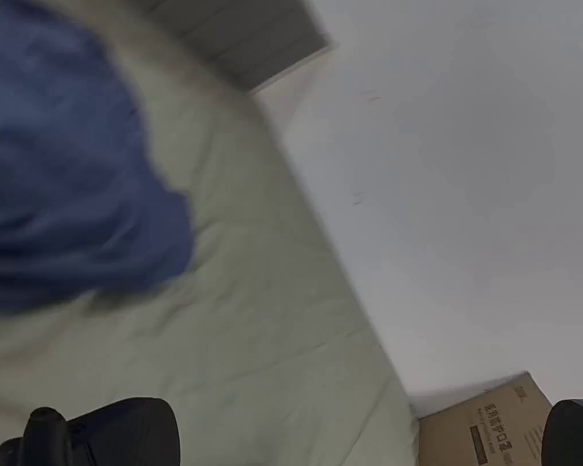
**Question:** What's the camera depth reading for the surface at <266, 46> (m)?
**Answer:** 0.995

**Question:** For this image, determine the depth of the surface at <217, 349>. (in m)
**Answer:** 0.361

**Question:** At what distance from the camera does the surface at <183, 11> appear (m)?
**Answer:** 0.703

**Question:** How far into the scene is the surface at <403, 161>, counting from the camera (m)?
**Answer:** 1.120

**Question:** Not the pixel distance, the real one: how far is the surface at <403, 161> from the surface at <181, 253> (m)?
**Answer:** 0.964

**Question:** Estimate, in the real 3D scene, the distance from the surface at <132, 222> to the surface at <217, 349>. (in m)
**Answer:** 0.169

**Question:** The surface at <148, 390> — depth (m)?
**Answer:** 0.254

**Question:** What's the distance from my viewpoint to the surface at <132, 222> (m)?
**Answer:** 0.313

